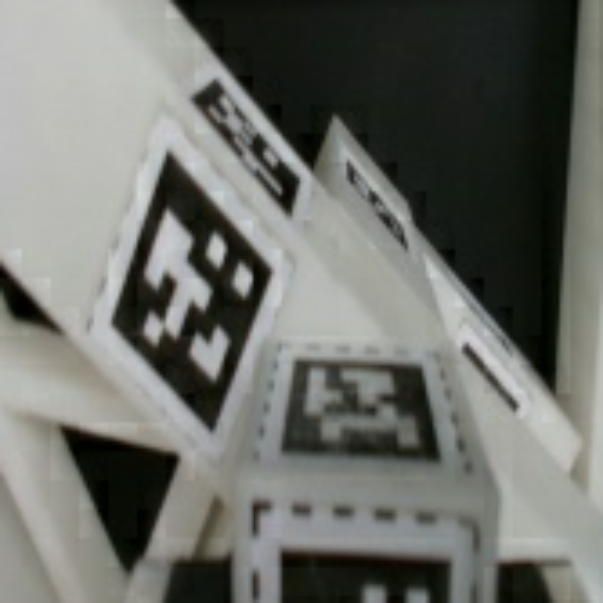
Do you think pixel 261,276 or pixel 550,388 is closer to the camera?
Pixel 261,276.
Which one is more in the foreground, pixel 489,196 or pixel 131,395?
Pixel 131,395 is nearer the lens.
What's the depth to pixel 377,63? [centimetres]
It's roughly 18.1 cm from the lens.
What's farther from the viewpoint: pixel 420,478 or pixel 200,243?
Pixel 200,243 sits farther back.
